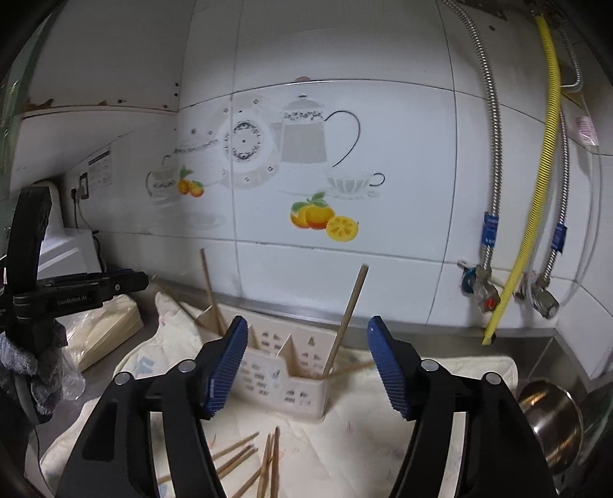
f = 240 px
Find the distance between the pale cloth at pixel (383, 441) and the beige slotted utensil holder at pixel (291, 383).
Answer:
Best guess: 168 millimetres.
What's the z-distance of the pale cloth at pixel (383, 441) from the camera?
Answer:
About 252 millimetres.
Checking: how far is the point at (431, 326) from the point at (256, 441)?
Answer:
Around 323 millimetres.
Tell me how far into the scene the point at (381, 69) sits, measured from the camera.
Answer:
The camera is 227 millimetres from the point at (381, 69).
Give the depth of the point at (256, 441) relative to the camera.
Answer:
The depth is 257 millimetres.
